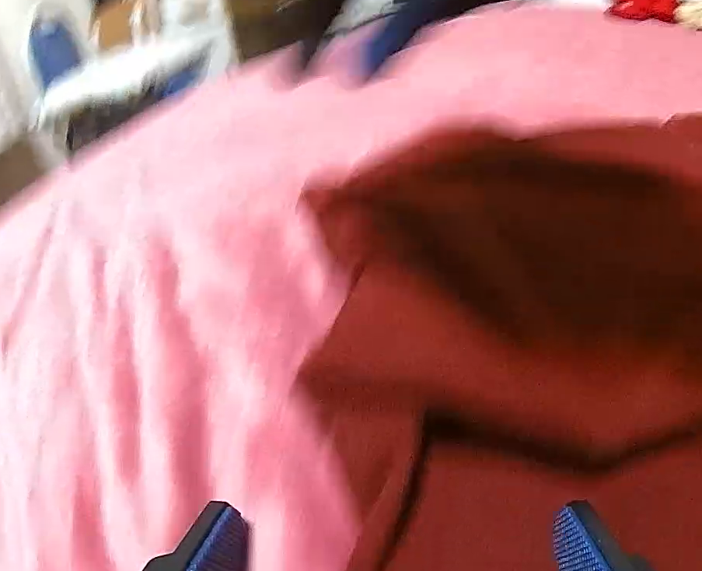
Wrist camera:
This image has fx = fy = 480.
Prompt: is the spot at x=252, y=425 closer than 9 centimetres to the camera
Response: Nope.

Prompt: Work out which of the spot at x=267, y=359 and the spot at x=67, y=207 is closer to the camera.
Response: spot at x=267, y=359

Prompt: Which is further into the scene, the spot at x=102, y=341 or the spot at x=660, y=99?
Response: spot at x=660, y=99

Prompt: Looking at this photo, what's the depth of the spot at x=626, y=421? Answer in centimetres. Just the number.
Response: 11.4

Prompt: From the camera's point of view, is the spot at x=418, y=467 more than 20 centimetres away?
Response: Nope.

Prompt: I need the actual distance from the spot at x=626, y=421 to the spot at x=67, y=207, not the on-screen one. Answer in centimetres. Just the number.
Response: 45.0

